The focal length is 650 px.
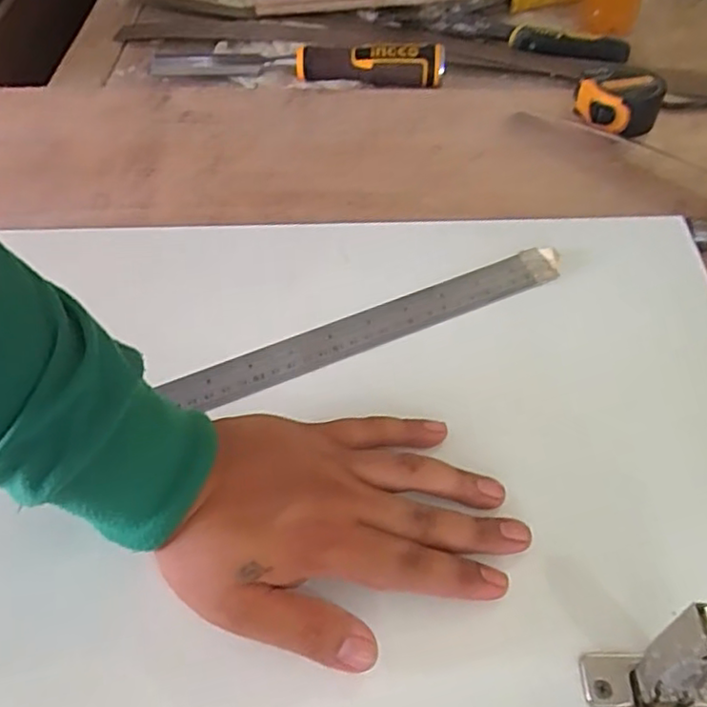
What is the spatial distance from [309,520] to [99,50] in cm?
58.3

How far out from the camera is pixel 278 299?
0.412m

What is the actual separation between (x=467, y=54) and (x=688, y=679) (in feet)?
1.823

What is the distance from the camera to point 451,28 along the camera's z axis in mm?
637

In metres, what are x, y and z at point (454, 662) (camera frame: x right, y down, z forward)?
(0.045, 0.138, 0.290)

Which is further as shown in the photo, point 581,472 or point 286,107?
point 286,107

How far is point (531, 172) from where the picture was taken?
1.719 ft

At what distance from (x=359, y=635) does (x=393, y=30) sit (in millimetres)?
567

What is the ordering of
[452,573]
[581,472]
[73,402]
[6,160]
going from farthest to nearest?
[6,160] → [581,472] → [452,573] → [73,402]

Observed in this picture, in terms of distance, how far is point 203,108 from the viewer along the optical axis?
574 millimetres

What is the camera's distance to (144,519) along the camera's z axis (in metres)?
0.279

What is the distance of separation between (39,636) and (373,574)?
15.6cm

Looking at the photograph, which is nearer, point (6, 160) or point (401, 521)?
point (401, 521)

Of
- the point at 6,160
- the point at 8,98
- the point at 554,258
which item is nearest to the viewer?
the point at 554,258

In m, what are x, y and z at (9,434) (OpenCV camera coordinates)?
(-0.132, 0.031, 0.250)

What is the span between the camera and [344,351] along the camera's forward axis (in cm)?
39.1

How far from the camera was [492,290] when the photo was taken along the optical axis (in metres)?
0.413

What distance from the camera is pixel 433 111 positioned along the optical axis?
56.5 centimetres

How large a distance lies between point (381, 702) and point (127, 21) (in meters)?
0.685

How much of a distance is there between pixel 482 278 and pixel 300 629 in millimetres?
244

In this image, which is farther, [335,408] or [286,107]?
[286,107]

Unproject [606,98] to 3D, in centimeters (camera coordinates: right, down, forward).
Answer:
(20.1, -20.3, 51.8)

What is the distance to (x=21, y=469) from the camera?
25.5cm
